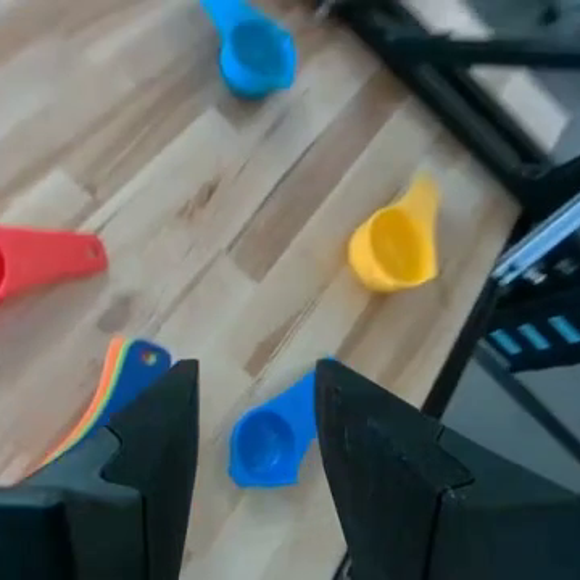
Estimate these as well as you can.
- Would the light blue cup at (256, 50) remain out ahead of the end effector after it moves 23 inches forward?
- No.
